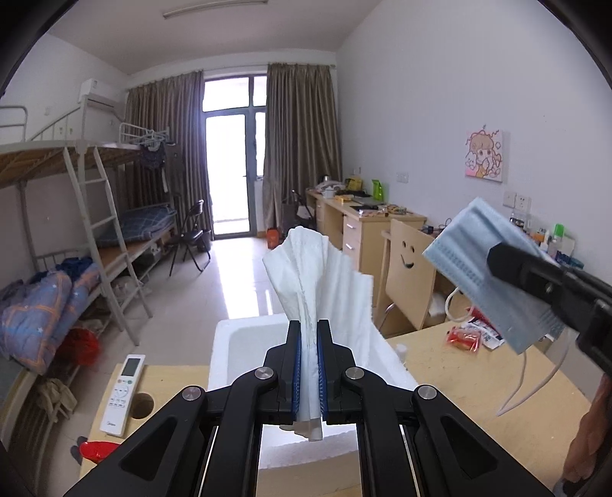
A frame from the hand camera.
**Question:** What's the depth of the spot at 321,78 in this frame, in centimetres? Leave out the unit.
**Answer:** 270.5

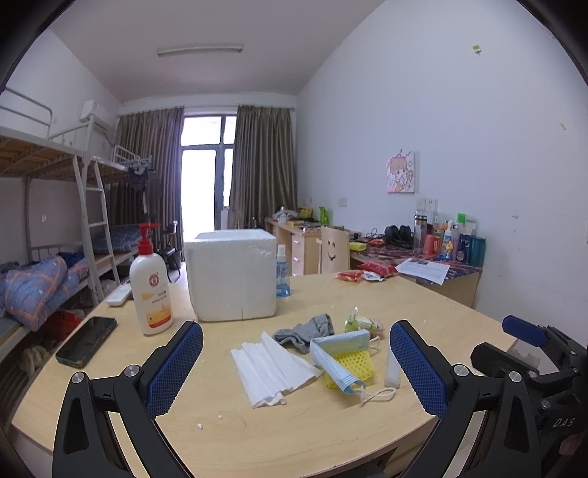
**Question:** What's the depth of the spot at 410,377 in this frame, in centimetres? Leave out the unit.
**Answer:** 8.1

